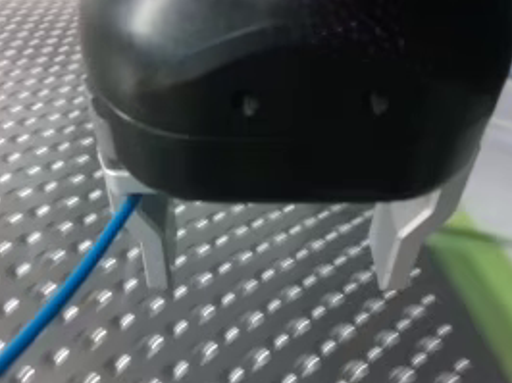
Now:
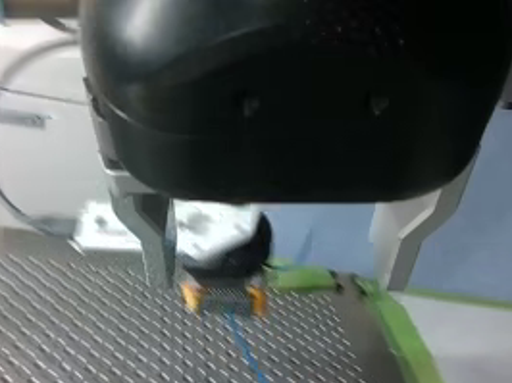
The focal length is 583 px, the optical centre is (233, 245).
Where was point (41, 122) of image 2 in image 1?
out of view
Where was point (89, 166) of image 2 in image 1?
out of view
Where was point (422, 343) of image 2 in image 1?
hidden
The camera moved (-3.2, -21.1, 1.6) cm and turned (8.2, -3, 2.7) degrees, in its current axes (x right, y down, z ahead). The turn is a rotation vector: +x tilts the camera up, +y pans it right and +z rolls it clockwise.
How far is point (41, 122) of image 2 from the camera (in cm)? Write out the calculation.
Same point in image 1: out of view, so can't triangulate
Estimated depth ≈ 105.6 cm
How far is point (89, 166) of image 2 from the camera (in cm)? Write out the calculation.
Same point in image 1: out of view, so can't triangulate
Estimated depth ≈ 108.9 cm
